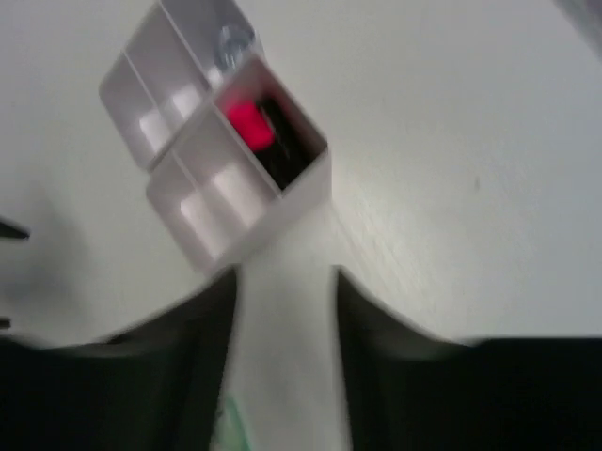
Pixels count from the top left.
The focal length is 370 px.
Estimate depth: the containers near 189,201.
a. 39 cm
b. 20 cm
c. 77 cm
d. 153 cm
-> a
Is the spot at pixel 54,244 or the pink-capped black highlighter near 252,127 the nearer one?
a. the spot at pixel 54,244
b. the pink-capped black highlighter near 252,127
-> b
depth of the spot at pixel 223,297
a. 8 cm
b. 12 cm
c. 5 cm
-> b
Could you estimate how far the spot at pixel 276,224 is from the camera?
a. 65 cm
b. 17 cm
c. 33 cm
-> c
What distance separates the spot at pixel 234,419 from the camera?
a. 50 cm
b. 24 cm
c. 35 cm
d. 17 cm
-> c
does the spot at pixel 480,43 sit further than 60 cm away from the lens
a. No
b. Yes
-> a
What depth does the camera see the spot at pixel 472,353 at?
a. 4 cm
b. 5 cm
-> a
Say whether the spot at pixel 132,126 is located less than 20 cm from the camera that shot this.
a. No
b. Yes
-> a
